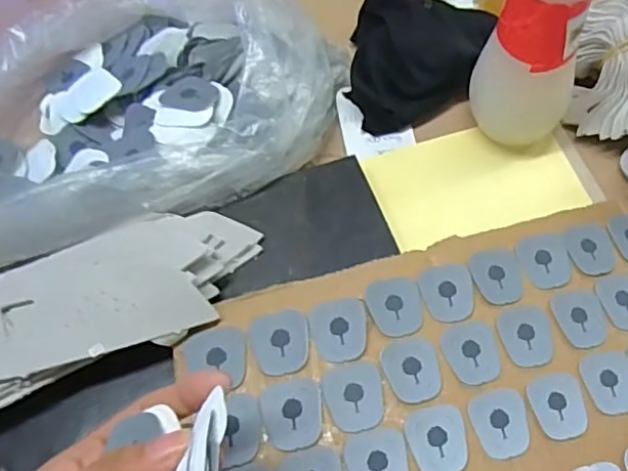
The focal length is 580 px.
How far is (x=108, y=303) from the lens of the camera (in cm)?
34.9

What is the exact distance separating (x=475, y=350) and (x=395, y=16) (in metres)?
0.249

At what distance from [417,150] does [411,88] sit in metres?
0.045

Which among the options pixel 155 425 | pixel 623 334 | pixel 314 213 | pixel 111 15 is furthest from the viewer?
pixel 111 15

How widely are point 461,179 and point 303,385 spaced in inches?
7.54

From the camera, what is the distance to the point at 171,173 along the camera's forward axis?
1.268 feet

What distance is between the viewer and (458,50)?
41.7 centimetres

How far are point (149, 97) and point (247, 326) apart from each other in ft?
0.614

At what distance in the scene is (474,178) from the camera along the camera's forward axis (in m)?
0.416

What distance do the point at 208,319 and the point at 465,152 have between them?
8.78 inches

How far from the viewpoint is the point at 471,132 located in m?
0.437

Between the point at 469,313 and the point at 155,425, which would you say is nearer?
the point at 155,425

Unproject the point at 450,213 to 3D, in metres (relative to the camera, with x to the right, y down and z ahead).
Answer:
(0.098, -0.015, 0.401)

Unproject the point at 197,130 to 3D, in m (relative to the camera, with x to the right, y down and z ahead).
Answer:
(-0.073, -0.068, 0.408)

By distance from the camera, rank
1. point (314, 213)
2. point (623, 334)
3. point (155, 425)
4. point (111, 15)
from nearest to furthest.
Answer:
point (155, 425) < point (623, 334) < point (314, 213) < point (111, 15)

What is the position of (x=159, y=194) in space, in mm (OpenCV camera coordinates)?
(-96, -25, 397)

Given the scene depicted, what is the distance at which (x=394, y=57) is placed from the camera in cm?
42.8

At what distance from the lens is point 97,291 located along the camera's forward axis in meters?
0.352

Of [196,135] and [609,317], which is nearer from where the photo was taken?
[609,317]

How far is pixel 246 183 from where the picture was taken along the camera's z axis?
40.0 cm

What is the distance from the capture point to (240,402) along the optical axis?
33.0 cm

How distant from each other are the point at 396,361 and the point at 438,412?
0.126ft

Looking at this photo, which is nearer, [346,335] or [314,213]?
[346,335]
